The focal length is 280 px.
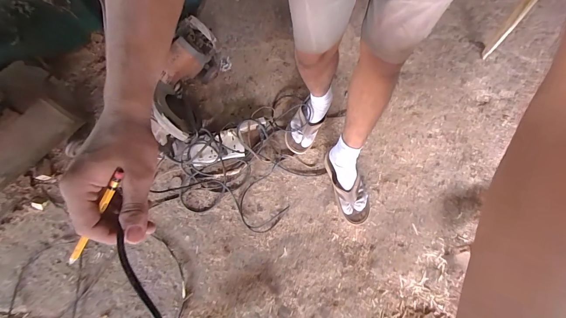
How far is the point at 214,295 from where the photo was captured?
945 mm

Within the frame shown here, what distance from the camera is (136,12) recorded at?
0.279 m

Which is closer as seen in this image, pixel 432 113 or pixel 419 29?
pixel 419 29

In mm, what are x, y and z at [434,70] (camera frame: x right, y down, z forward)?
(617, -359, 1144)

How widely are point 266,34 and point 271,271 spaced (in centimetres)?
93.0

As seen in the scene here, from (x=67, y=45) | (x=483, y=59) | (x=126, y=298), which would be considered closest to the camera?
(x=126, y=298)

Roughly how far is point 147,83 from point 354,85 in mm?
588

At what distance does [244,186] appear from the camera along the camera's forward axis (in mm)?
1025

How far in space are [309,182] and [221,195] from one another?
12.79 inches

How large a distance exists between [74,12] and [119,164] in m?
1.053

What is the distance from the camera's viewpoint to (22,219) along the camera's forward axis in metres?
0.991

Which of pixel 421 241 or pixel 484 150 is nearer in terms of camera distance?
pixel 421 241

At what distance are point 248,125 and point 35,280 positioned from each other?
0.899 metres

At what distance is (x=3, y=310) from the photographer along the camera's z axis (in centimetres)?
93.9

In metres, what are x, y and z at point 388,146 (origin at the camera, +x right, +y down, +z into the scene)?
(0.397, -0.048, 1.055)

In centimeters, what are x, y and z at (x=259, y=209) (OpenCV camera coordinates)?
(-8.5, 18.1, 100.6)

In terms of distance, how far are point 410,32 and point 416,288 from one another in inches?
32.78

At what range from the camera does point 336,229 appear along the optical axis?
3.261ft

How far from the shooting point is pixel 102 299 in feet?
3.060

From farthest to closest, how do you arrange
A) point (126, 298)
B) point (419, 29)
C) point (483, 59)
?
point (483, 59)
point (126, 298)
point (419, 29)

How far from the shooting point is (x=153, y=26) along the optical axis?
0.294 m

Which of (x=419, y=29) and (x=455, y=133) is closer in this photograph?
(x=419, y=29)

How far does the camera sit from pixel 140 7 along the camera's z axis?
281 millimetres
